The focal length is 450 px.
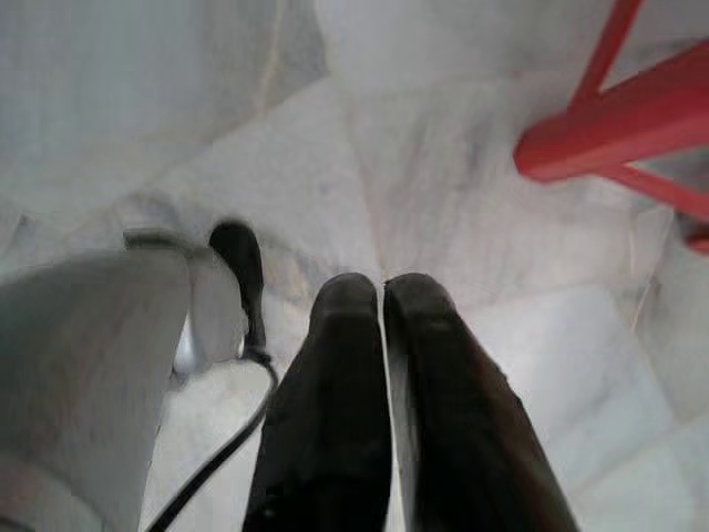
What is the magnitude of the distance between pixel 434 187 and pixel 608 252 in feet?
0.92

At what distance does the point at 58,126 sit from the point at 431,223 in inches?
20.96

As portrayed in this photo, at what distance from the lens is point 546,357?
67.4cm

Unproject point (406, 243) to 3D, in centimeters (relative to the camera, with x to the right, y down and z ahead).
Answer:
(7.7, -2.5, 64.3)

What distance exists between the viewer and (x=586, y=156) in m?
0.50

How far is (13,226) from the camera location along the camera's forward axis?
61.9cm

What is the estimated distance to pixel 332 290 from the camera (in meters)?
0.09

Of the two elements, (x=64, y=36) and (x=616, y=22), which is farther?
(x=64, y=36)

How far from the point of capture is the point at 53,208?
2.029 feet

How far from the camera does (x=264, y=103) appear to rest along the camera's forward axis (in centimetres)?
61.4

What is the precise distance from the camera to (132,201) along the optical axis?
62.1cm

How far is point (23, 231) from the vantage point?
0.62 m

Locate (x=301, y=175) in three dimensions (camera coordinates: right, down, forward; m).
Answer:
(-0.072, -0.119, 0.627)

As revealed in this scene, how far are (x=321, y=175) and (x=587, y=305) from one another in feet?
1.45

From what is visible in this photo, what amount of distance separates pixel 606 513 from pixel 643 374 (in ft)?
0.77

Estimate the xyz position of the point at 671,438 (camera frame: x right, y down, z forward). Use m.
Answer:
(0.502, 0.279, 0.697)

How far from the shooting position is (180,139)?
61.5cm

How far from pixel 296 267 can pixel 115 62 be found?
37.0 cm

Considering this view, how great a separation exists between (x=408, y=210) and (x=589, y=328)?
1.091ft

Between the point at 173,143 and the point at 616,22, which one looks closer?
the point at 616,22
